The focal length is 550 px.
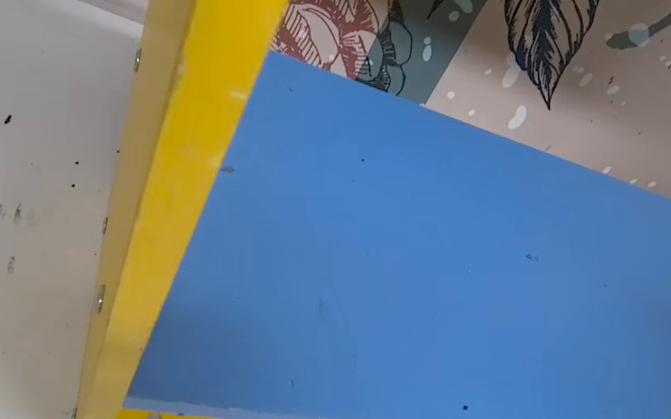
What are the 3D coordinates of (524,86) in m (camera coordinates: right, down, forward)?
(0.206, -0.119, 0.659)

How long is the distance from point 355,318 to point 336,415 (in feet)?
0.150

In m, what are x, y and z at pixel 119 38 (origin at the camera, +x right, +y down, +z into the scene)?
(-0.184, -0.131, 0.488)

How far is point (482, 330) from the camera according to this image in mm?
281

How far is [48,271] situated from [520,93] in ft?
1.719

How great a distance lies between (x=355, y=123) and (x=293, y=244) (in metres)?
0.096

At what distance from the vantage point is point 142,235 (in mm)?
117

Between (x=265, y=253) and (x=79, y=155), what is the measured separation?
0.227 m

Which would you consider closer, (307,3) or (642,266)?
(642,266)

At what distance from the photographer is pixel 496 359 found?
27.5 cm

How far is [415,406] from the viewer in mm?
236

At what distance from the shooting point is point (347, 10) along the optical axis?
1.891 ft

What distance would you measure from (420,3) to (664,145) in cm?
37.8

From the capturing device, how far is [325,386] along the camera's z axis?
0.725 feet

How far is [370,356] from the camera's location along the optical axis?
240 millimetres

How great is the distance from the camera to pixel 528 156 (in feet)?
1.285

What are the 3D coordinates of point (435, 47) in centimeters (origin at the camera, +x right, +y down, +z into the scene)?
(9.9, -14.9, 61.3)

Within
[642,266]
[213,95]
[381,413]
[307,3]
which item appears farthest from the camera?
[307,3]

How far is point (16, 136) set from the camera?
0.389 meters

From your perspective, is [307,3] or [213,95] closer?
[213,95]

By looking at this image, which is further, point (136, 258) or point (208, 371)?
point (208, 371)

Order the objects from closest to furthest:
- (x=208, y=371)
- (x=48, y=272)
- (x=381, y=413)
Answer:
(x=208, y=371)
(x=381, y=413)
(x=48, y=272)
